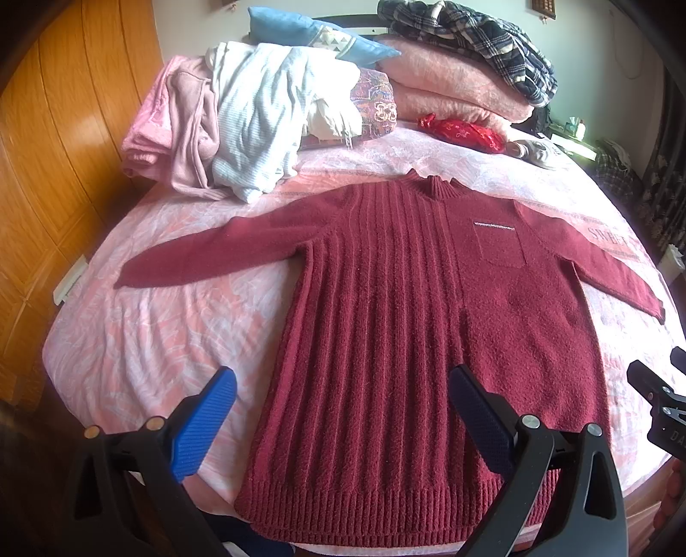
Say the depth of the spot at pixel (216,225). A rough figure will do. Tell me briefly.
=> Estimated at 480 mm.
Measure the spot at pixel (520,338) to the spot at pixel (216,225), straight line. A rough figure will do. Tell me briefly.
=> 559 mm
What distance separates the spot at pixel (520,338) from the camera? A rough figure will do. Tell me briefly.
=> 279 mm or so.
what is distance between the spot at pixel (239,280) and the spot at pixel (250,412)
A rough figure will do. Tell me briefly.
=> The distance is about 197 mm.
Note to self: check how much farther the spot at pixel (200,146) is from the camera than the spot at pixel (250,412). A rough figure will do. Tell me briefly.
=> Approximately 196 mm.
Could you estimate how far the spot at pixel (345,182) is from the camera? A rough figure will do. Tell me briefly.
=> Roughly 523 mm from the viewpoint.
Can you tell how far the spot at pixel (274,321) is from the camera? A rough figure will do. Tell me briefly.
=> It's 327 mm away.
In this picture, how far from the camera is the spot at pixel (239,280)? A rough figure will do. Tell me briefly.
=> Roughly 373 mm from the viewpoint.
